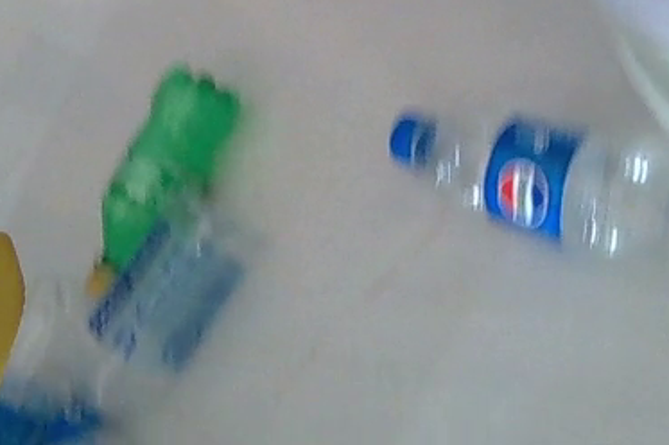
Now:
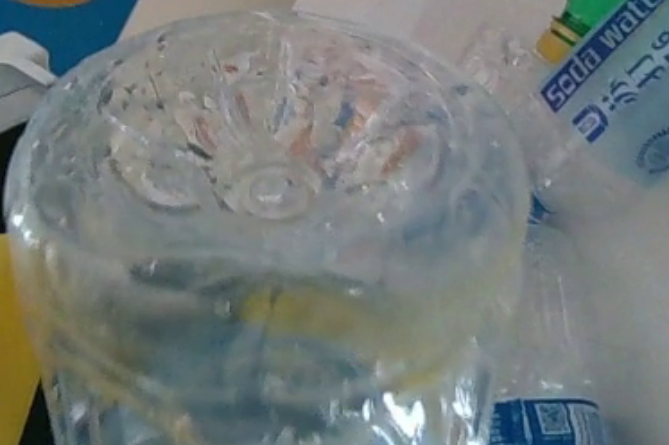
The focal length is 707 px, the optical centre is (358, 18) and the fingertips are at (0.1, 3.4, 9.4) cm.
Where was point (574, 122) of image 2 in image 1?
[115, 341]
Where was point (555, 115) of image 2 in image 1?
[100, 339]
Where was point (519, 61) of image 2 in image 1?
[70, 304]
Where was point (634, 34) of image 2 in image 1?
[152, 267]
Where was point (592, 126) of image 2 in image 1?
[128, 341]
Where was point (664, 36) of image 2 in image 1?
[172, 264]
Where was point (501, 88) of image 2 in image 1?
[56, 329]
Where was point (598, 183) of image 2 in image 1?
[138, 383]
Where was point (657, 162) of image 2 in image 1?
[177, 355]
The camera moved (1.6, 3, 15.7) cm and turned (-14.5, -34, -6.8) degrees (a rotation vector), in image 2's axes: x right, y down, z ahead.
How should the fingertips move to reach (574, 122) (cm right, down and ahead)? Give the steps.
In image 1: (115, 341)
Lens distortion: too large to triangulate
Depth by eye: about 30.2 cm
Right of the camera = (x - centre x) * depth / focal length = (574 - 358) * 30.2 / 707 = 9.2 cm
Down from the camera = (y - centre y) * depth / focal length = (122 - 18) * 30.2 / 707 = 4.4 cm
Offset = (right, down, depth) - fingertips = (9.2, 4.4, 30.2) - (0.1, 3.4, 9.4) = (9.1, 1.0, 20.8) cm
Between the fingers? no
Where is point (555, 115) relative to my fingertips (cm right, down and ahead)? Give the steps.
In image 1: (100, 339)
Lens distortion: small, but there's too little parallax to triangulate reliably
Depth by eye: about 31.2 cm
Right of the camera = (x - centre x) * depth / focal length = (555 - 358) * 31.2 / 707 = 8.7 cm
Down from the camera = (y - centre y) * depth / focal length = (115 - 18) * 31.2 / 707 = 4.3 cm
Offset = (right, down, depth) - fingertips = (8.7, 4.3, 31.2) - (0.1, 3.4, 9.4) = (8.6, 0.9, 21.8) cm
Between the fingers? no
